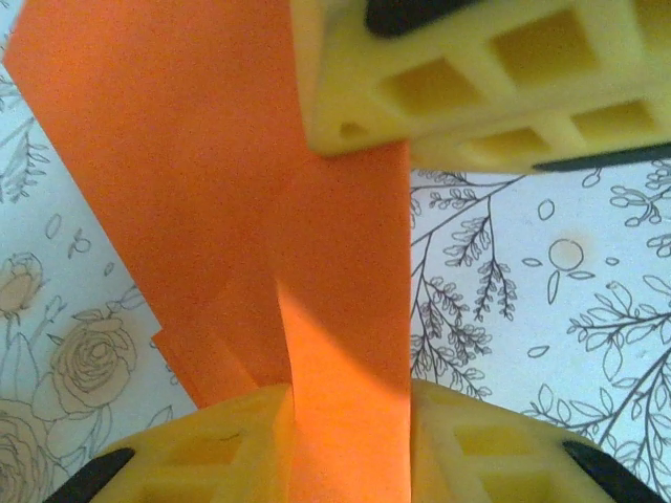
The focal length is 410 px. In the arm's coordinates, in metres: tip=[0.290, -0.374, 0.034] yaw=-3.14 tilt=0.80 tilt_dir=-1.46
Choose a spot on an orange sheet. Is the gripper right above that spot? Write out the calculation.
Orange sheet: pixel (201, 154)
Spot straight below the gripper: (346, 401)
Gap right in the picture ≈ -0.044 m
Gap up in the picture ≈ 0.072 m
Picture right, in the arm's axes = (cos(yaw), sin(yaw)) = (cos(-3.14), sin(-3.14)) = (-1.000, -0.002)
Picture up, in the arm's axes = (-sin(yaw), cos(yaw)) = (0.002, -1.000)
Move = gap right × picture right + gap up × picture up = -0.044 × (-1.000, -0.002) + 0.072 × (0.002, -1.000) = (0.044, -0.072) m
New position = tip + move = (0.290, -0.374) + (0.044, -0.072) = (0.334, -0.446) m
Length of the move = √(0.044² + (-0.072)²) = 0.084 m
Lined up (within 0.02 m)? 0.084 ≥ 0.02, so no
